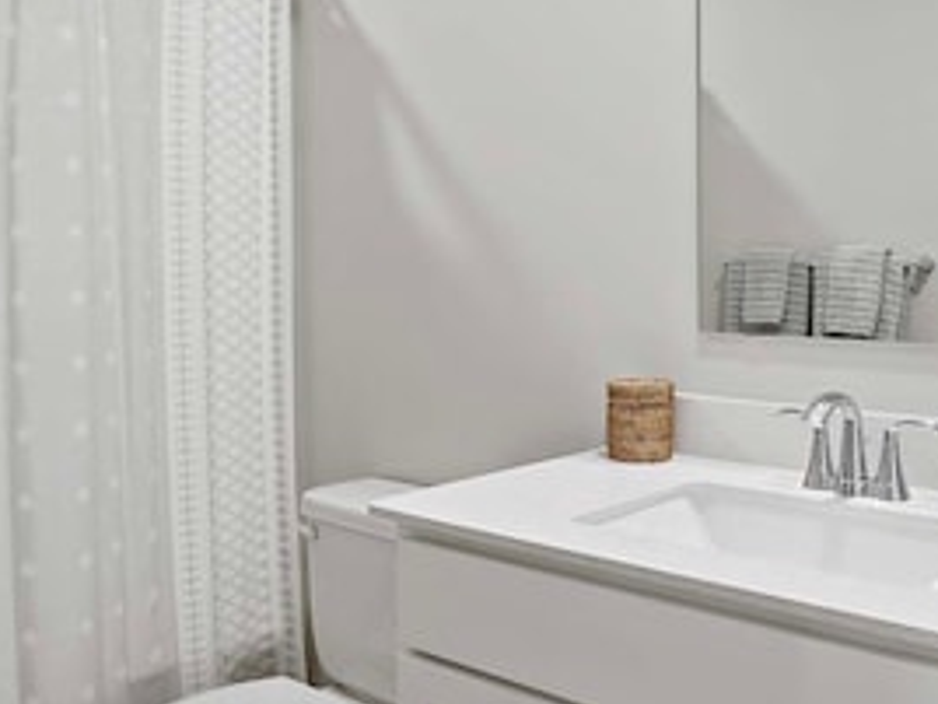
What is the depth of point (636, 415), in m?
1.81
